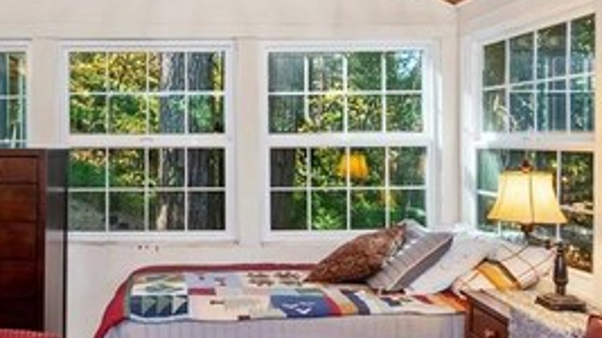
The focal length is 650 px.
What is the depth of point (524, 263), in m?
2.84
